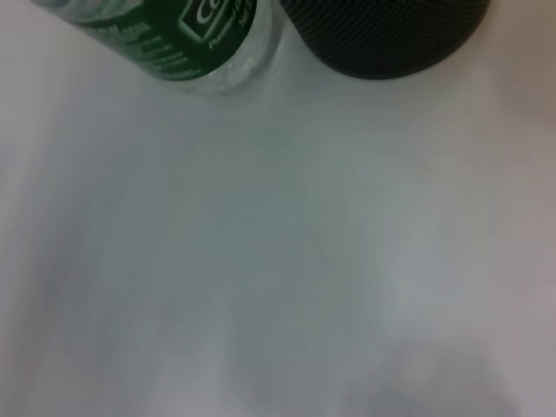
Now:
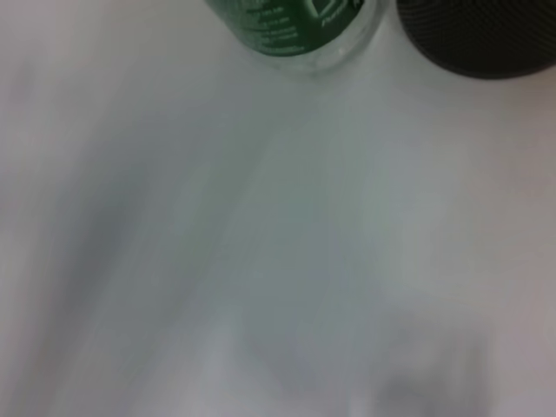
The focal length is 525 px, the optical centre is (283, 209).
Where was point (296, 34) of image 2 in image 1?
[186, 58]
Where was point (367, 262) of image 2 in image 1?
[296, 270]
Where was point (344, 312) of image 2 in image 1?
[281, 321]
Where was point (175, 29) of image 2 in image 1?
[91, 64]
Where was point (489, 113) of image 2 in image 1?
[393, 110]
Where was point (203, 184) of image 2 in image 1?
[134, 213]
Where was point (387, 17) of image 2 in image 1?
[287, 28]
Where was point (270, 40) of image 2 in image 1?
[163, 67]
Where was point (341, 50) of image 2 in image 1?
[244, 67]
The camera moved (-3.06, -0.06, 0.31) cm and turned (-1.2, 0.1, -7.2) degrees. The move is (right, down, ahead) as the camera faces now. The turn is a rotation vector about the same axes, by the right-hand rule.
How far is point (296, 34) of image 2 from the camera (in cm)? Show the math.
Same point in image 1: (186, 58)
Lens distortion: small
With the camera's turn undone = (186, 58) rotated by (1.2, -0.1, 7.2) degrees = (205, 35)
Parallax in x = 205 − 296 = -91 px
Pixels from centre = 205 − 283 = -78 px
Depth = (focal length × move right − pixels from centre × move ahead) / parallax = (525 × (-3.06) − (-78) × 0.31) / (-91) = (-1606.5 − (-24.18)) / (-91) = -1582.32 / (-91) = 17.4 cm
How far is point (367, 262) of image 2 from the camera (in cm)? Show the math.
Same point in image 1: (296, 270)
Lens distortion: small
With the camera's turn undone = (296, 270) rotated by (1.2, -0.1, 7.2) degrees = (288, 260)
Parallax in x = 288 − 367 = -79 px
Pixels from centre = 288 − 283 = 5 px
Depth = (focal length × move right − pixels from centre × move ahead) / parallax = (525 × (-3.06) − 5 × 0.31) / (-79) = (-1606.5 − 1.55) / (-79) = -1608.05 / (-79) = 20.4 cm
